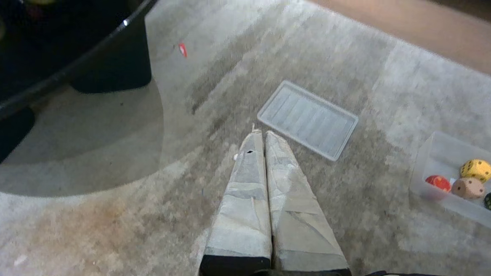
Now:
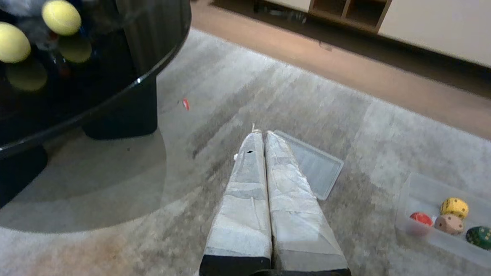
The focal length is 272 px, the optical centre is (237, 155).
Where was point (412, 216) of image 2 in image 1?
[428, 180]
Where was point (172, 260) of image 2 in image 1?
[173, 224]
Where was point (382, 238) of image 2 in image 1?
[394, 202]
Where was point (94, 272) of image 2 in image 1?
[95, 237]
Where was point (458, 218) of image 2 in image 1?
[479, 181]
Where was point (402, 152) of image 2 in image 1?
[425, 105]
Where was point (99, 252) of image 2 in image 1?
[98, 216]
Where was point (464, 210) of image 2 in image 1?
[487, 173]
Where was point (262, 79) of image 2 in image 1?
[270, 17]
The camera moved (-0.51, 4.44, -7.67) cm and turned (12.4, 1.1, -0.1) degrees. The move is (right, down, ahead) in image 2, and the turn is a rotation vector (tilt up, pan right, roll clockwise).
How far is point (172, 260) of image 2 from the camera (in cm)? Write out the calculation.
Same point in image 1: (173, 224)
Lens distortion: small
With the camera's turn undone = (173, 224) rotated by (-12.4, -1.1, 0.1) degrees = (162, 292)
Disparity in y = 292 - 260 = 32 px
Pixels from centre = 292 - 155 = 137 px
Depth = (focal length × move down - pixels from centre × move ahead) / disparity = (272 × 4.44 - 137 × (-7.67)) / 32 = (1207.68 - (-1050.79)) / 32 = 2258.47 / 32 = 70.6 cm
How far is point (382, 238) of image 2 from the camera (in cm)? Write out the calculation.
Same point in image 1: (394, 202)
Lens distortion: small
With the camera's turn undone = (394, 202) rotated by (-12.4, -1.1, 0.1) degrees = (397, 265)
Disparity in y = 265 - 238 = 27 px
Pixels from centre = 265 - 155 = 110 px
Depth = (focal length × move down - pixels from centre × move ahead) / disparity = (272 × 4.44 - 110 × (-7.67)) / 27 = (1207.68 - (-843.7)) / 27 = 2051.38 / 27 = 76.0 cm
